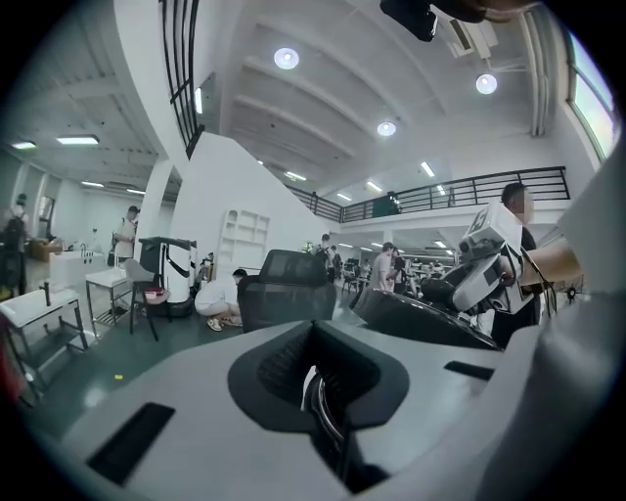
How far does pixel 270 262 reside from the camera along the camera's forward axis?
70.9 centimetres

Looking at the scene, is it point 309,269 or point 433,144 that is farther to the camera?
point 433,144

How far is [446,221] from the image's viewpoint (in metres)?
3.49

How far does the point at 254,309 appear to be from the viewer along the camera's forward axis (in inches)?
25.55

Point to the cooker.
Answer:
(318, 405)

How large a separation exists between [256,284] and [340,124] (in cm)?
714.7

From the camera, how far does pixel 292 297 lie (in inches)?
28.45

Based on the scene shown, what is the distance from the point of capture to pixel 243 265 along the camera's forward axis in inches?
132.00

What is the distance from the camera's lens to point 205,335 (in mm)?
1590

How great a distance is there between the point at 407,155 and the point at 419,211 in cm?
297.4

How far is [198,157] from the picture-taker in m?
2.86

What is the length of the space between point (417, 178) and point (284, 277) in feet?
29.29

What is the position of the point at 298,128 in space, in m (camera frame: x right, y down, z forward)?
(-0.527, -5.172, 5.507)

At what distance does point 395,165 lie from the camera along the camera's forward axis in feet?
18.55

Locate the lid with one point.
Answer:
[420, 318]

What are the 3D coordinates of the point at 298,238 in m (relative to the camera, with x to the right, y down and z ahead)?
(-0.353, -0.239, 4.309)

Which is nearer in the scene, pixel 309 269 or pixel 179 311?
pixel 309 269

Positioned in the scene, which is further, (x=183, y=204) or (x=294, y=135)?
(x=294, y=135)

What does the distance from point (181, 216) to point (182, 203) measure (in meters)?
0.33
